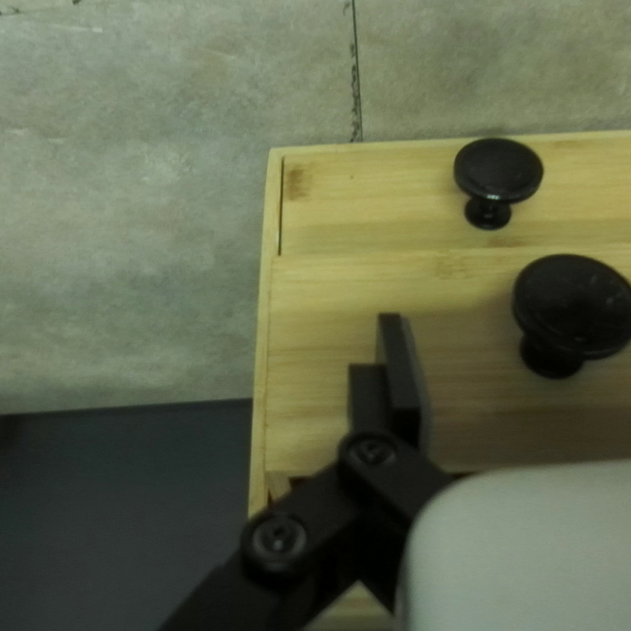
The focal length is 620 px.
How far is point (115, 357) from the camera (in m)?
0.416
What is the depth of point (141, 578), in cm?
45.3
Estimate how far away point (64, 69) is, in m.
0.235
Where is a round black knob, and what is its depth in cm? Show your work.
Position in the image: (498, 167)
Edges: (464, 191), (542, 167)
Size in the image = √((542 - 464)² + (191 - 167)²) = 82 px
Real size ≈ 2.9 cm
Distance from the camera = focal length × real size / size in the image = 620 × 2.9 / 82 = 21.9 cm
